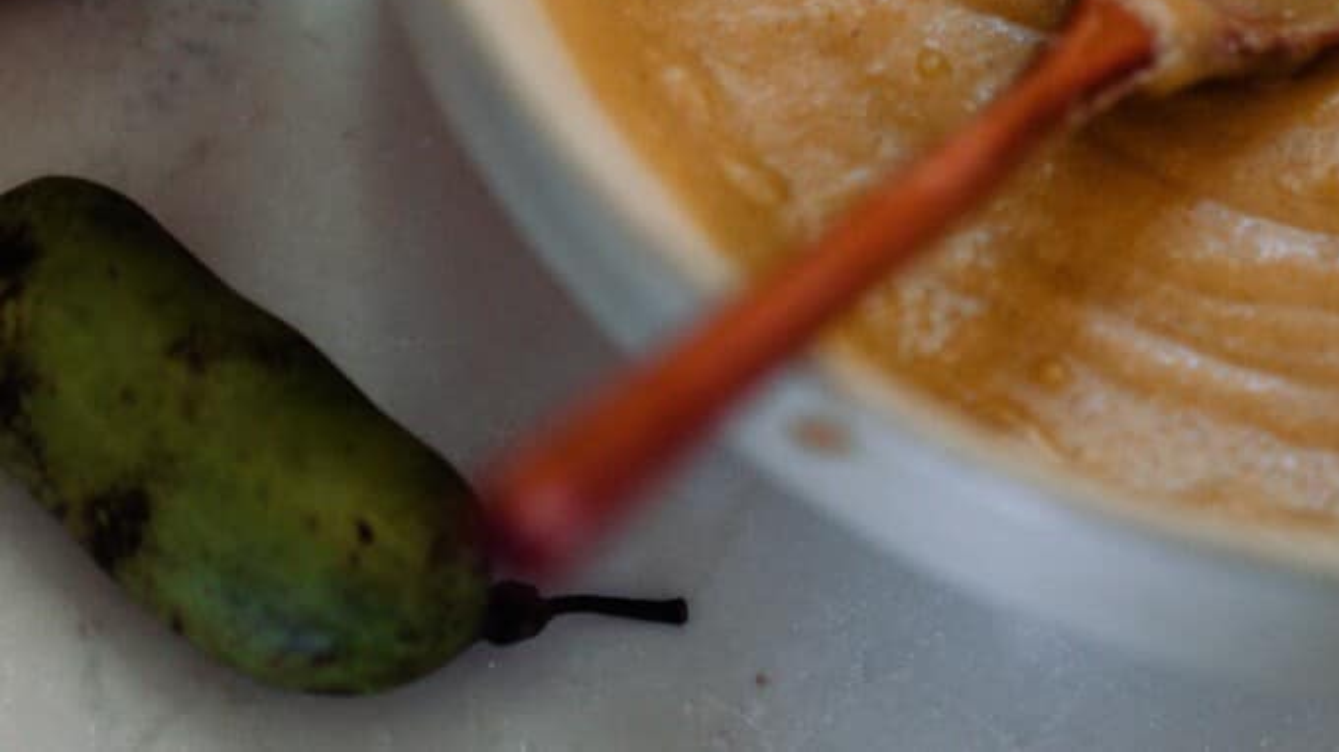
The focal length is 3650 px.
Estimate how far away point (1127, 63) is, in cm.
62.2
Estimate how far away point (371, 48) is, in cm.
72.0
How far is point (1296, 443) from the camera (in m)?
0.644
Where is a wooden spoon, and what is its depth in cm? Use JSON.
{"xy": [1099, 56], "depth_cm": 61.9}
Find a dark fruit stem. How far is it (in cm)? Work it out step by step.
Position in the image: (540, 609)
Endpoints: (485, 613), (684, 607)
Size in the image = √((684 − 485)² + (613 − 607)²) = 199 px
Real size ≈ 3.5 cm
Depth = focal length × real size / size in the image = 3650 × 3.5 / 199 = 64.2 cm
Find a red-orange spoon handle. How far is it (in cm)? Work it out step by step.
Position in the image: (786, 306)
Endpoints: (497, 548), (1139, 20)
Size in the image = √((1139 − 497)² + (548 − 20)²) = 831 px
Real size ≈ 12.2 cm
Depth = focal length × real size / size in the image = 3650 × 12.2 / 831 = 53.6 cm
